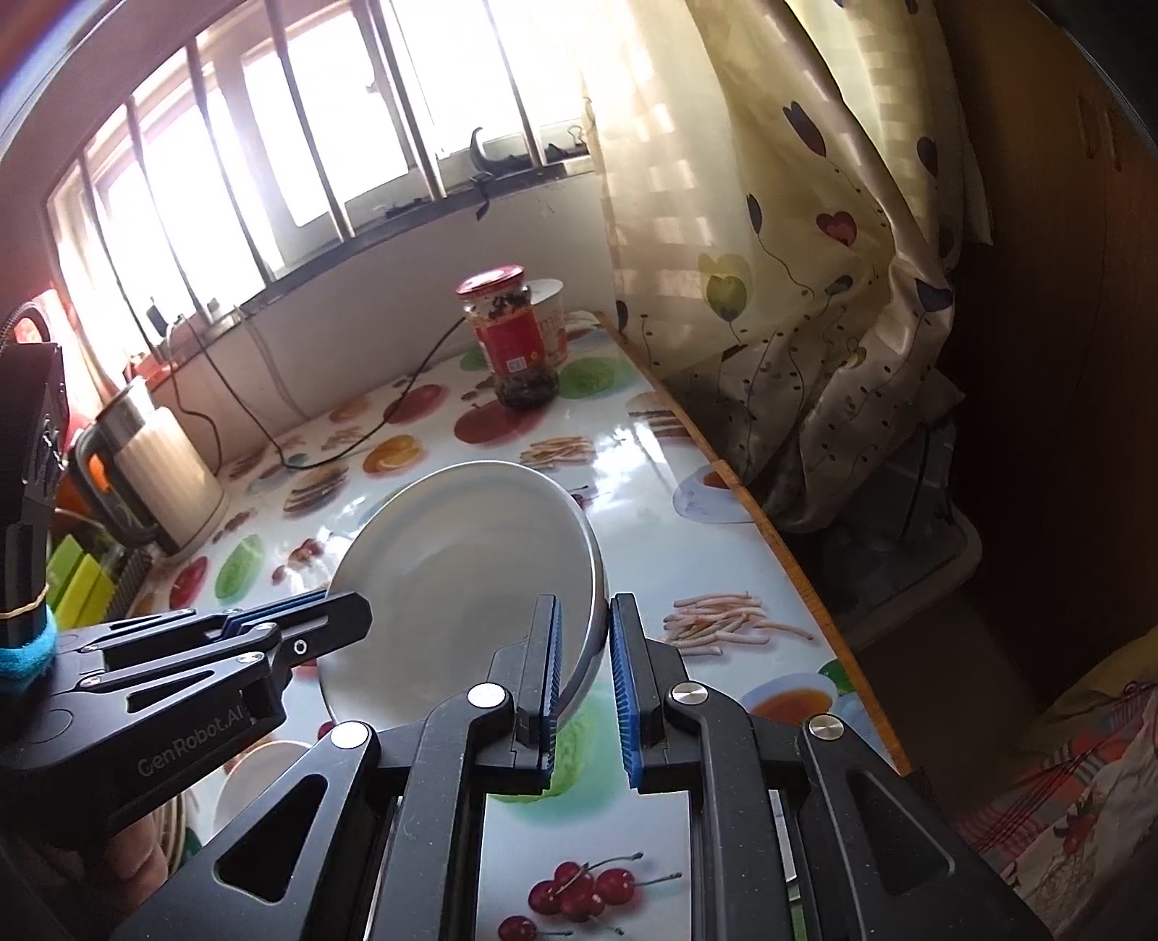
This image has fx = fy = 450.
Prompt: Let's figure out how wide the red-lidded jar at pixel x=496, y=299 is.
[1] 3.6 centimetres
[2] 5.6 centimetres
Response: [2] 5.6 centimetres

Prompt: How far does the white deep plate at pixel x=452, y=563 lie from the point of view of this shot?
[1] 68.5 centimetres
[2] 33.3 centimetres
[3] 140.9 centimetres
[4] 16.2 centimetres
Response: [4] 16.2 centimetres

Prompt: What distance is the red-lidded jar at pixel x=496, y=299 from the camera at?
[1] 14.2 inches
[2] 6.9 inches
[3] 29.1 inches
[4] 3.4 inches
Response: [1] 14.2 inches

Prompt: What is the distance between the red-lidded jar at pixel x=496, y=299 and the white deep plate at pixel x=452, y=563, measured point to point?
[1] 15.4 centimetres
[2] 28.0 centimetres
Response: [2] 28.0 centimetres

